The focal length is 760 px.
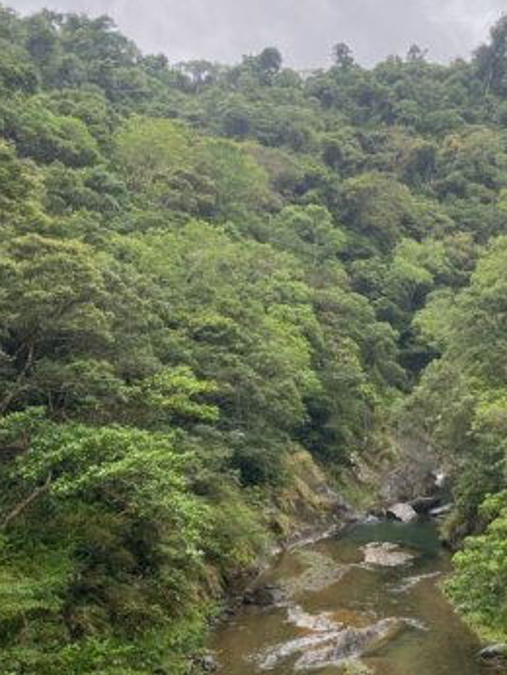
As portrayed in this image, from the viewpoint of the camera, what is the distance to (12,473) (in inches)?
773

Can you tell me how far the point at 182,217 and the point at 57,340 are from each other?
104 ft

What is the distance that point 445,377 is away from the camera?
4191 cm

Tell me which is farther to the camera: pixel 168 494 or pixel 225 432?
pixel 225 432

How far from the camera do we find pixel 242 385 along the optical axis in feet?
113

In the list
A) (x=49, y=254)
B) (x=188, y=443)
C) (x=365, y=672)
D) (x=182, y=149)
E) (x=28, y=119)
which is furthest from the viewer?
(x=182, y=149)

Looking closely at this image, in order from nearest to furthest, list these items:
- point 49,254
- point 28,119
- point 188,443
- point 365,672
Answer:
point 365,672 < point 49,254 < point 188,443 < point 28,119

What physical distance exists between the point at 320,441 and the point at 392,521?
7783mm

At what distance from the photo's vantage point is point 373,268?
70.1m

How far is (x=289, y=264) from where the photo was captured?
58689 mm

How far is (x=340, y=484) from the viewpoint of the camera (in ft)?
158

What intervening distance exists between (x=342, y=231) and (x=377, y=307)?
1037cm

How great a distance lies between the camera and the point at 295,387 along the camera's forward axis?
40.0m

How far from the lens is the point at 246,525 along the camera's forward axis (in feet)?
93.8

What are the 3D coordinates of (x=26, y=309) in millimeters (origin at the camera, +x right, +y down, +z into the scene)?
(-6498, -798, 22685)

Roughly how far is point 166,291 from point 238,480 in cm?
879

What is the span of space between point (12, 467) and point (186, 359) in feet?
37.1

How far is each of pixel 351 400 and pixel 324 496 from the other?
839cm

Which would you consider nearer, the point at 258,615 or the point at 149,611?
the point at 149,611

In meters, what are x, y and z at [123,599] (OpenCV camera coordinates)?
(-3.36, 6.87, 20.10)

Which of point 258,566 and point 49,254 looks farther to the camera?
point 258,566

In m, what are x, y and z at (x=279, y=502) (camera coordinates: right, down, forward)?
(1.36, 8.40, 38.48)

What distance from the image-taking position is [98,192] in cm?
4999
